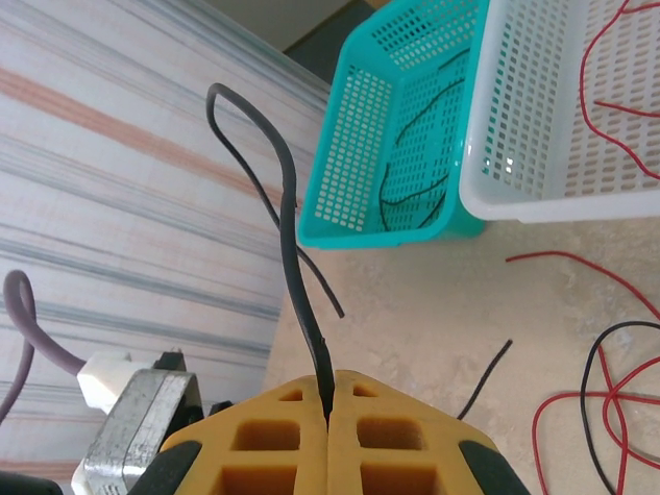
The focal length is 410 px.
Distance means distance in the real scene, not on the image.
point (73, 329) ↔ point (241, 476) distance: 68.1 cm
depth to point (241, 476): 6.0 cm
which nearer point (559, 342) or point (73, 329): point (559, 342)
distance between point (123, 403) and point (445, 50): 60.8 cm
